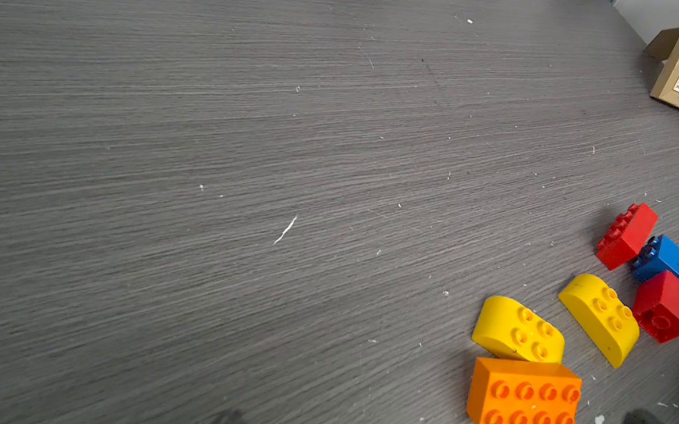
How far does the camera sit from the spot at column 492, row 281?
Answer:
27.2 cm.
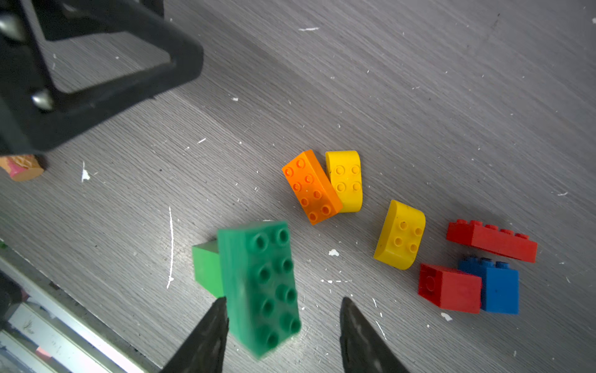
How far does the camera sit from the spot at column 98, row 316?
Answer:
21.5 cm.
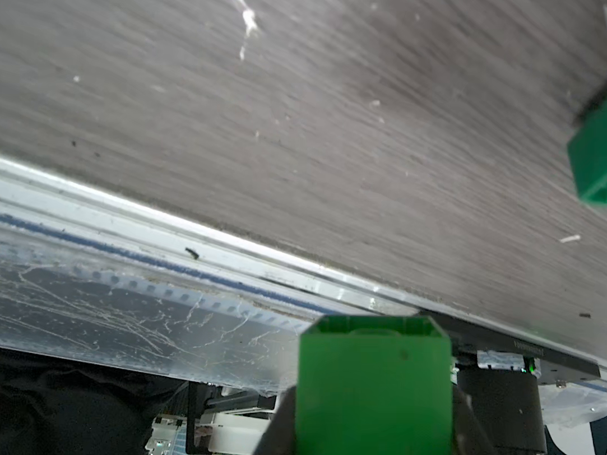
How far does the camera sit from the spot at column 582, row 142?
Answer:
8.7 cm.
